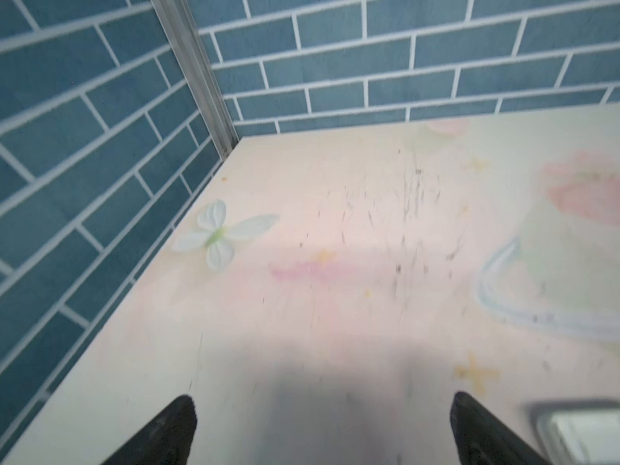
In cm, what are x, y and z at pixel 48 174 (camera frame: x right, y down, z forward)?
(-23.9, -4.9, 25.4)

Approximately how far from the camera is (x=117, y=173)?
0.319 metres

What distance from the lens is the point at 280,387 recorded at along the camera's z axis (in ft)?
0.540

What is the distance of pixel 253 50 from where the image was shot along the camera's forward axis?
0.414 metres

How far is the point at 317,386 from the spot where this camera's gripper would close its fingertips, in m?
0.079

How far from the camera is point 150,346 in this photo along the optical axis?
0.682 ft

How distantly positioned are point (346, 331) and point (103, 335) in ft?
0.686

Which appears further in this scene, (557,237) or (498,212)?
(498,212)

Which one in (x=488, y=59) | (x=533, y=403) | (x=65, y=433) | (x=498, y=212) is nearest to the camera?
(x=533, y=403)

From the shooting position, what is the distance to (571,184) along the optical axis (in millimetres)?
240

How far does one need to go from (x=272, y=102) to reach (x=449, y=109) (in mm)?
282

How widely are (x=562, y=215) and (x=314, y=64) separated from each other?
1.174ft

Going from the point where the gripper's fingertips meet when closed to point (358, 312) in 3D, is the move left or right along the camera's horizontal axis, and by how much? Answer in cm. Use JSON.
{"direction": "right", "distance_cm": 3.3}

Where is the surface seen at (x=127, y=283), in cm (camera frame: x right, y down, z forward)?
(-22.4, 6.0, 32.6)

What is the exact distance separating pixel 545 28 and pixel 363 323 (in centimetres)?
40.5

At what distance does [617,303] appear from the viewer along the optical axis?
0.519 feet

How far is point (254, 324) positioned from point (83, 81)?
29.4cm

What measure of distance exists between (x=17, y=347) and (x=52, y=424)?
0.293ft

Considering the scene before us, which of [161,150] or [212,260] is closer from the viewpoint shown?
[212,260]

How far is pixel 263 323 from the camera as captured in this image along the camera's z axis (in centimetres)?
20.1

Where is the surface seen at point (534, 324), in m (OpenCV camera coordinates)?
(0.146, 0.056, 0.159)

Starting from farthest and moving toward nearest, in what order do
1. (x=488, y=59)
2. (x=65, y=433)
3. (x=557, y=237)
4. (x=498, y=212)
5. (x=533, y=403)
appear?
(x=488, y=59)
(x=498, y=212)
(x=557, y=237)
(x=65, y=433)
(x=533, y=403)

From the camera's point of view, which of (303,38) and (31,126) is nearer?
(31,126)

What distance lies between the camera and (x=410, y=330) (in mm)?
173

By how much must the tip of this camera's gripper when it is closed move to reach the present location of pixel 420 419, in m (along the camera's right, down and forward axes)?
(0.059, 0.040, 0.047)

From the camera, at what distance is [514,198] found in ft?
0.790

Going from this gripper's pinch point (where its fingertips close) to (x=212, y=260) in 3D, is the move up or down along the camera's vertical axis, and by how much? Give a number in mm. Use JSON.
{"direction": "up", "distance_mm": 31}
